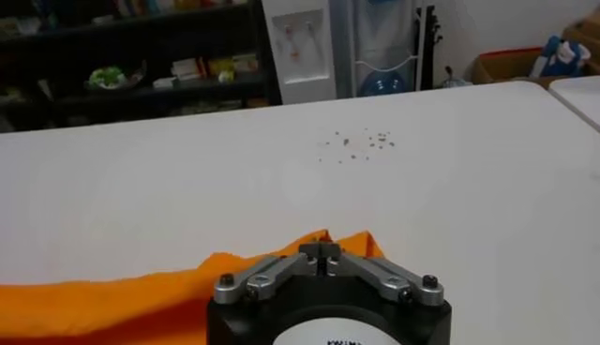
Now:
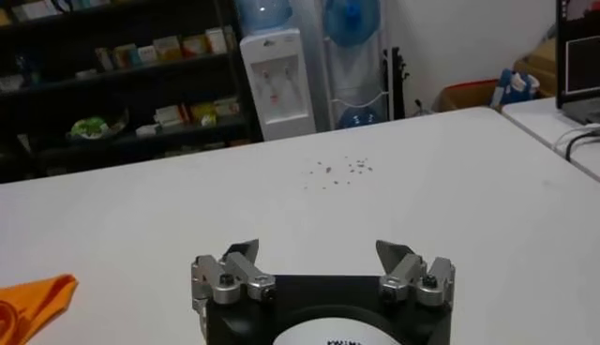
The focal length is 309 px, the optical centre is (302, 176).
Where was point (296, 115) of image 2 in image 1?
[317, 76]
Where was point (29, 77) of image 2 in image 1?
[46, 20]
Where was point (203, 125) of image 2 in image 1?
[221, 81]
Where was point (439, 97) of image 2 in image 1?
[472, 65]
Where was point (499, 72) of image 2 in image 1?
[545, 40]
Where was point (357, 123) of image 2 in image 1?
[381, 88]
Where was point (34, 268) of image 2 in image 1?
[43, 222]
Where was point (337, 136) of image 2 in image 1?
[359, 104]
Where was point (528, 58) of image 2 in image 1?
[581, 25]
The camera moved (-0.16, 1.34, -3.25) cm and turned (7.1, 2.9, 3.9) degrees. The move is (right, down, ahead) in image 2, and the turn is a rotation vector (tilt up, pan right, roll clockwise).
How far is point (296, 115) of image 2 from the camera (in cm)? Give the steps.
In image 1: (317, 76)
Lens distortion: small
Corrected for the turn = (317, 76) rotated by (-7.1, -2.9, -3.9) degrees = (296, 117)
Disparity in y = 117 - 115 = 2 px, too small to triangulate
Estimated depth ≈ 168.4 cm
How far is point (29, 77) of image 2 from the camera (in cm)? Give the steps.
In image 1: (46, 20)
Lens distortion: small
Corrected for the turn = (46, 20) rotated by (-7.1, -2.9, -3.9) degrees = (24, 78)
Disparity in x = 24 - 29 = -5 px, too small to triangulate
Estimated depth ≈ 172.6 cm
